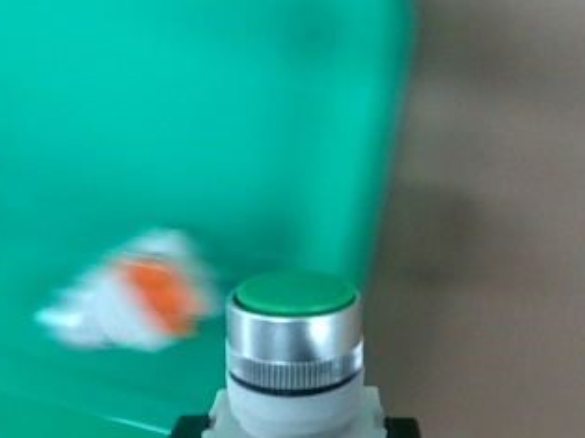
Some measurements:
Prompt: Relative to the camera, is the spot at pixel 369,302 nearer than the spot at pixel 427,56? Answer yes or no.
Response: no

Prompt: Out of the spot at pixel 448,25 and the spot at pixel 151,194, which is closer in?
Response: the spot at pixel 448,25

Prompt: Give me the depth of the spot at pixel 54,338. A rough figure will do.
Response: around 336 mm

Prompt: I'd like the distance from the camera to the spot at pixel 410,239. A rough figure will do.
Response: around 278 mm

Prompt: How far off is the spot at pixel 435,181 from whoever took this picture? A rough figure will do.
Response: around 267 mm

